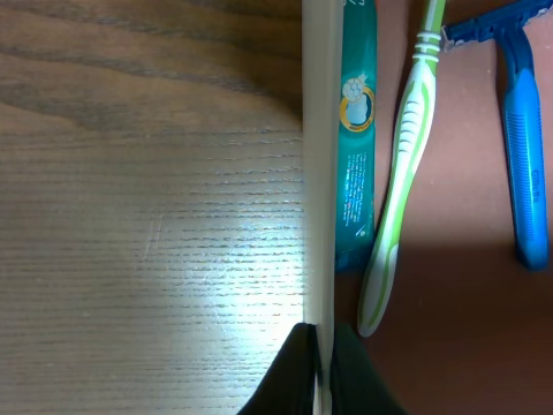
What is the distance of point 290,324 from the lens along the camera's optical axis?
0.594ft

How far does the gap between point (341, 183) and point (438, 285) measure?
7.3 centimetres

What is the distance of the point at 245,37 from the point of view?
13.6 cm

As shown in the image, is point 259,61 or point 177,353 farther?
point 177,353

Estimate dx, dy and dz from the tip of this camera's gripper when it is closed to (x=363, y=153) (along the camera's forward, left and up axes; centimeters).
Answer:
(4.9, -2.5, 5.5)

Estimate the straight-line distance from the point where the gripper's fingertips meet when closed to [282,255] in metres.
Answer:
0.074

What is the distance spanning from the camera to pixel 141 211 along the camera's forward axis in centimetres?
16.0

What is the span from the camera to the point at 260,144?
150 millimetres

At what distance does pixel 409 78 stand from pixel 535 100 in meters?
0.049

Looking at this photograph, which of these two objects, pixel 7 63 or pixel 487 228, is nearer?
pixel 7 63

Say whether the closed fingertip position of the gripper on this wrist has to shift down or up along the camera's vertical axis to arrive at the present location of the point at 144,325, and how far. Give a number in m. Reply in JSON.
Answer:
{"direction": "down", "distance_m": 0.021}

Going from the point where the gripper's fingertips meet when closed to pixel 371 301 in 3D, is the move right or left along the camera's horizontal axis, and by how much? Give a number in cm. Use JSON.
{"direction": "right", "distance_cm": 3.4}

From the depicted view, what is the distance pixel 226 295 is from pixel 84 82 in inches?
4.06

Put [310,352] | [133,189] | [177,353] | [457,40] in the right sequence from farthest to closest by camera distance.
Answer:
[177,353] > [133,189] > [457,40] > [310,352]

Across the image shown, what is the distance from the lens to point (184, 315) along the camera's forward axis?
179mm

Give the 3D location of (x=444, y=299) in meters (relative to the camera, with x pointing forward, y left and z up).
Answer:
(0.172, -0.080, -0.044)

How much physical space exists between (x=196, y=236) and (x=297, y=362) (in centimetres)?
10.3

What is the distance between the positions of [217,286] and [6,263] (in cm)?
8.8

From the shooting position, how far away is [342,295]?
16.6 cm

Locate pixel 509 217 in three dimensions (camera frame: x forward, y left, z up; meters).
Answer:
(0.159, -0.105, -0.004)

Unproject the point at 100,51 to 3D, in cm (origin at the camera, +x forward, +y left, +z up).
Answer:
(13.9, 6.2, 5.5)

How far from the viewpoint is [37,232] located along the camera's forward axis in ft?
0.537

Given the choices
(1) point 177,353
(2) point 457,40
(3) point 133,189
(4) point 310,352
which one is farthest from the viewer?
(1) point 177,353

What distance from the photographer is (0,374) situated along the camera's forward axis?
19.0cm

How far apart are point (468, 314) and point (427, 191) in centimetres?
6.9

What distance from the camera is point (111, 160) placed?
153mm
